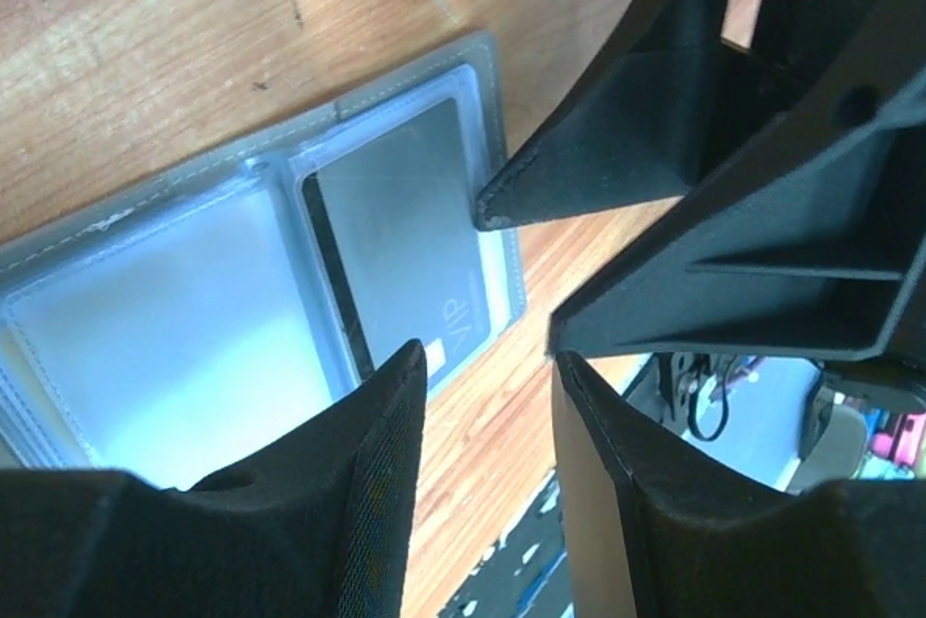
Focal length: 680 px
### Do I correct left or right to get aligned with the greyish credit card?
Left.

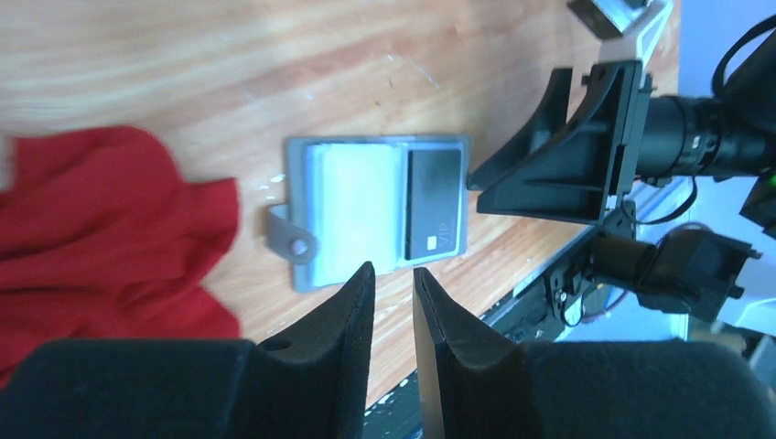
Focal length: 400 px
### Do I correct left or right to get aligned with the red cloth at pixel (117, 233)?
Left.

